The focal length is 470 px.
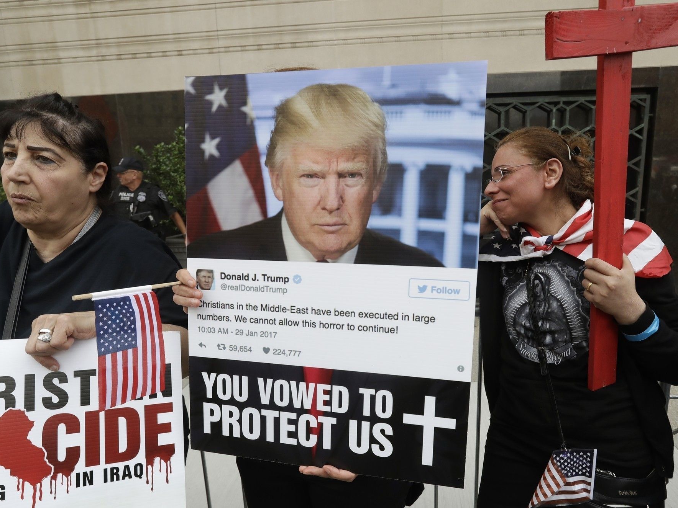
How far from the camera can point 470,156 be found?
127cm

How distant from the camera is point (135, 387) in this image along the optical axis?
1575 millimetres

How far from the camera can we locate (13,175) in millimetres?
1597

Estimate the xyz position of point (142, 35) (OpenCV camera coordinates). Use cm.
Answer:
(-321, -357, 769)

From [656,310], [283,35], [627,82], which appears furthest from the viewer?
[283,35]

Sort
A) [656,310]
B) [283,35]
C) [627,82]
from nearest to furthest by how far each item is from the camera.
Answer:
[627,82], [656,310], [283,35]

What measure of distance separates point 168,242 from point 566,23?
6800mm

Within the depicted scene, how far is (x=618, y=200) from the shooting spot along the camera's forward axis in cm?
134

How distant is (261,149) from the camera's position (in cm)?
146

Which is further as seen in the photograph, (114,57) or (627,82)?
(114,57)

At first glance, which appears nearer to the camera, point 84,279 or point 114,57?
point 84,279

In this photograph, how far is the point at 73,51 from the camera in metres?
7.92

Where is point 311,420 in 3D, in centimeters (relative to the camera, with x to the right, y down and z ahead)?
(-9, 53, 150)

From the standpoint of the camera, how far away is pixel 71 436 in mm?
1579

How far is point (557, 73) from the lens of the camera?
6689mm

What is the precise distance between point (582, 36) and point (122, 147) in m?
8.01

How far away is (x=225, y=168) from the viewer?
1501mm

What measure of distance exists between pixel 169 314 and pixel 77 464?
1.86 ft

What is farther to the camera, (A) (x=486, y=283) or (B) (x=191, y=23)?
(B) (x=191, y=23)

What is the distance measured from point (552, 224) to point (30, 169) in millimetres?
1860

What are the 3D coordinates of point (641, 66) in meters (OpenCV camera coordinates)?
(4.20, -2.60, 6.54)

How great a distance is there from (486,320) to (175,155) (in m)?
6.21

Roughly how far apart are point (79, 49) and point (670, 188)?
948 centimetres
